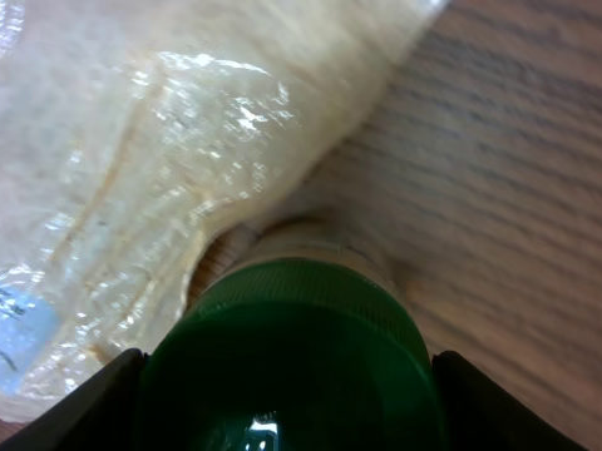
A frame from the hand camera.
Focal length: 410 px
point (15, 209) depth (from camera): 139 millimeters.
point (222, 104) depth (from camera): 128 millimeters.
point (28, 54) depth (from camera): 135 millimeters.
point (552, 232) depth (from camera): 151 millimeters.
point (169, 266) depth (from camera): 143 millimeters.
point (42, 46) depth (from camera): 133 millimeters.
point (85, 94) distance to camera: 131 millimeters.
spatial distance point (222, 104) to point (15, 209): 81 millimeters.
